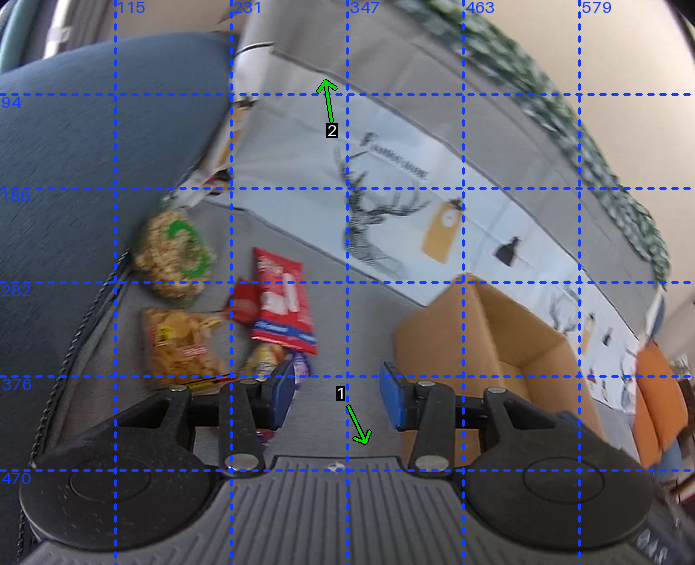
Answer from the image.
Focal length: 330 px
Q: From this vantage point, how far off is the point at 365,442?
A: 293 millimetres
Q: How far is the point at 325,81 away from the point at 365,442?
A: 510 millimetres
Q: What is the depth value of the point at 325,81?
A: 443 millimetres
